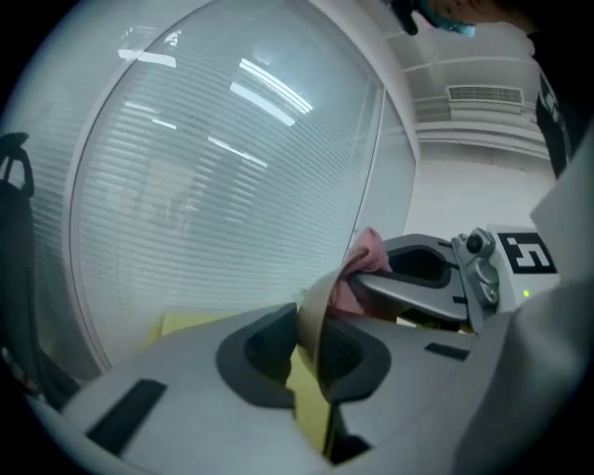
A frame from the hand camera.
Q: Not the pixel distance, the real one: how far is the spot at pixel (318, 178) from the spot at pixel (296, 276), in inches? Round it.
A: 16
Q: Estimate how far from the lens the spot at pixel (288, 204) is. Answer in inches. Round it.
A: 19
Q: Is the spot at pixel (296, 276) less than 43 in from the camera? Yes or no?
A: yes
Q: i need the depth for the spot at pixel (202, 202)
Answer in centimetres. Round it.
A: 33
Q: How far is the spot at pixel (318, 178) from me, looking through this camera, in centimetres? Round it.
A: 54
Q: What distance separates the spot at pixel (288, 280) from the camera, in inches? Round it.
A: 22
